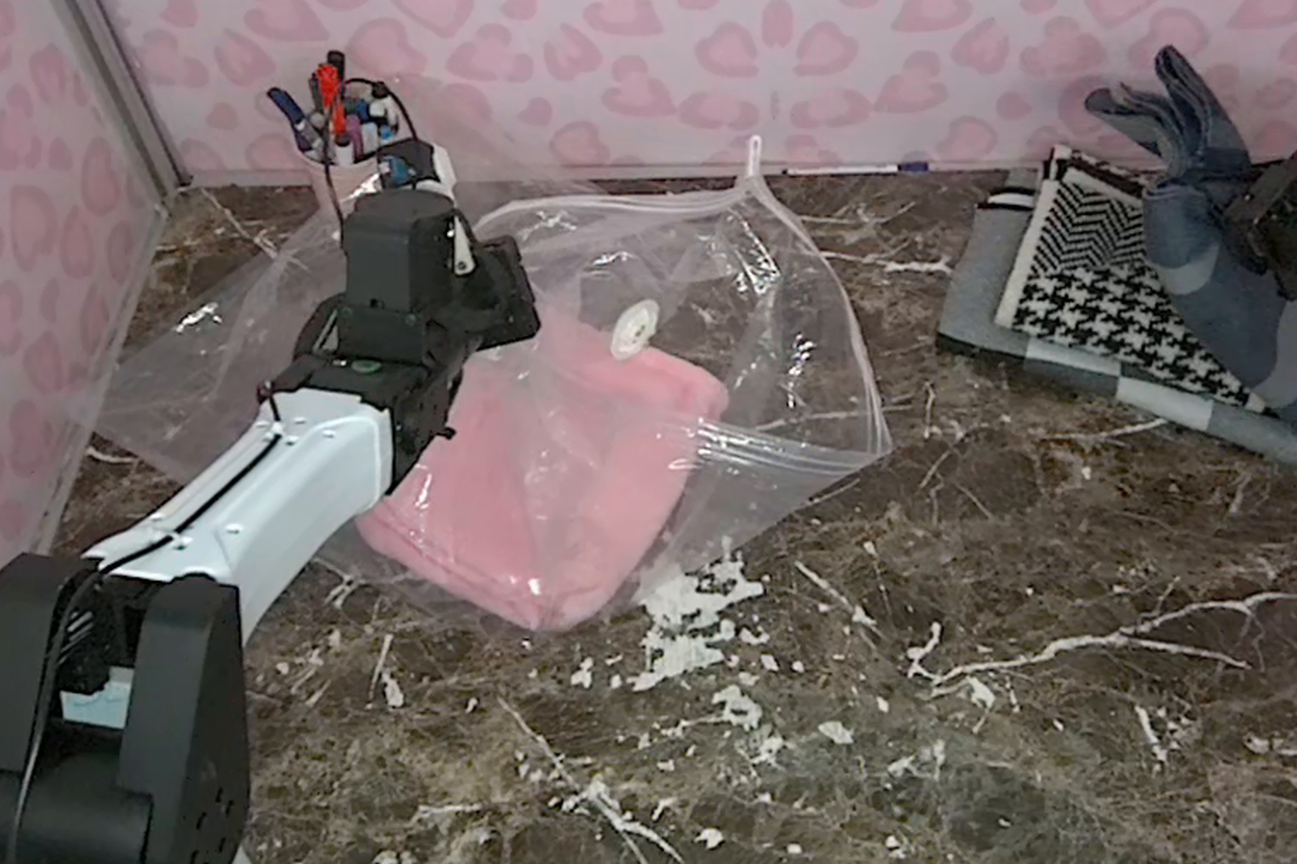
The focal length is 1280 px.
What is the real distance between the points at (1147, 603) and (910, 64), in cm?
51.6
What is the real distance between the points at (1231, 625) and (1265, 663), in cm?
3.5
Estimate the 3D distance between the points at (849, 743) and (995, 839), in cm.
11.2
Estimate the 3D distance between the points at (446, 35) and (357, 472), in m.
0.608
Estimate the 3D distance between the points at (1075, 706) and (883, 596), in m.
0.154
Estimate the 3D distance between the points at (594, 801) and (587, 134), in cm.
62.9
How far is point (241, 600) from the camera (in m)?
0.489
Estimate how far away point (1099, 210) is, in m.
1.109
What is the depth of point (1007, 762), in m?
0.878
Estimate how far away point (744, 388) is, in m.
1.033
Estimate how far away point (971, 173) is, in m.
1.236
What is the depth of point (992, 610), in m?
0.947
